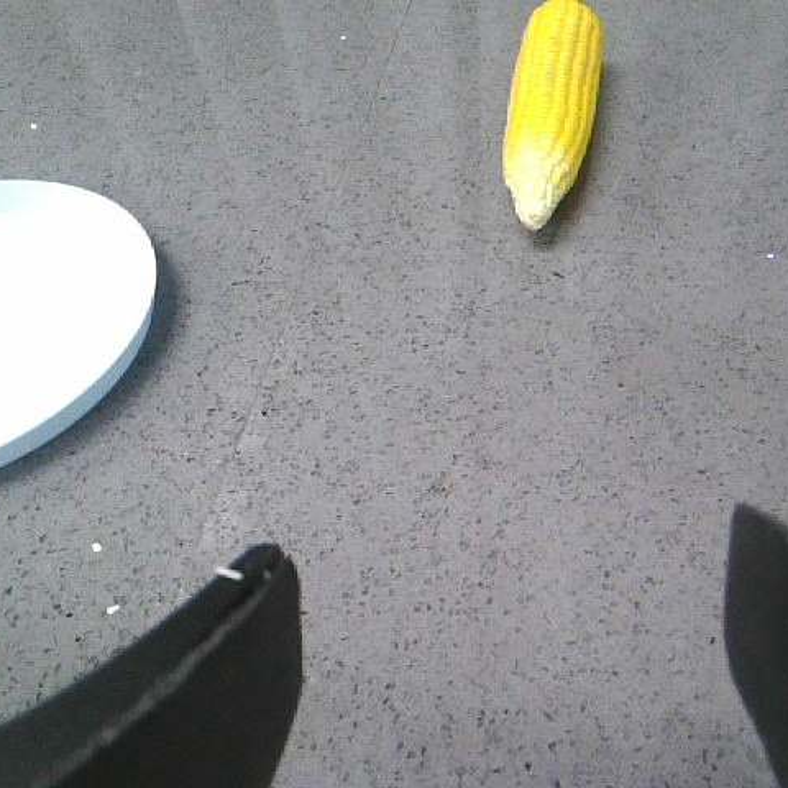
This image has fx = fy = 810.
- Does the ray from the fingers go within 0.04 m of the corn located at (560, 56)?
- no
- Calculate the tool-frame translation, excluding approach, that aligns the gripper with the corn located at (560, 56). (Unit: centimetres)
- 2.6 cm to the right; 7.8 cm up
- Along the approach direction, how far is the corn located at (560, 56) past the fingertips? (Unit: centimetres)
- 37.3 cm
